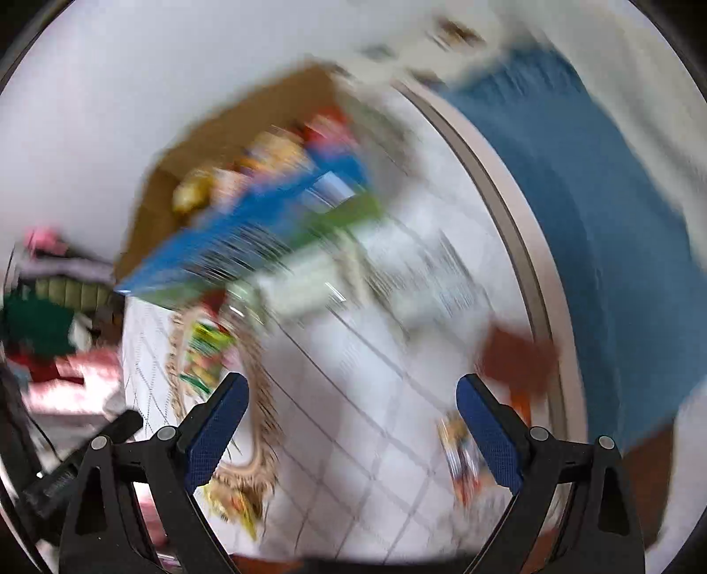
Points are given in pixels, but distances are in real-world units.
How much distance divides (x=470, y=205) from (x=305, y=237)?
176 millimetres

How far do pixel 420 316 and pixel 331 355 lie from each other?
94 millimetres

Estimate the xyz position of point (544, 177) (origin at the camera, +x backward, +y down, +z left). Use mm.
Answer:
(-217, -133, -203)

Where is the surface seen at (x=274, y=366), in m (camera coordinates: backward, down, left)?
(-0.292, 0.073, 0.088)

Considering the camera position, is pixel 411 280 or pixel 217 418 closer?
pixel 217 418

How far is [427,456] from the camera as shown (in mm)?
221

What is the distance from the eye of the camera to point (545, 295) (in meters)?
0.198

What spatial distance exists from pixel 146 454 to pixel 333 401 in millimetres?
218

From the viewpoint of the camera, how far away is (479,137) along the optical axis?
242 millimetres

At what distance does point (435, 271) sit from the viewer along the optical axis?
24.2cm

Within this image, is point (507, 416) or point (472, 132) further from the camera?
point (472, 132)

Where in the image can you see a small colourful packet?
[462,455]

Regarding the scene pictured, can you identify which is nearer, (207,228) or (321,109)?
(207,228)

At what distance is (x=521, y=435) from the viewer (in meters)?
0.065

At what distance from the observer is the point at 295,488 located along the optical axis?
0.265 metres

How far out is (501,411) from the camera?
3.06 inches

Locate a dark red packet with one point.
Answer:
[517,360]

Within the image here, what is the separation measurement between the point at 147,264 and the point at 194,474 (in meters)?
0.275

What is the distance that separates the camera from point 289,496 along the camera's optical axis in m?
0.265
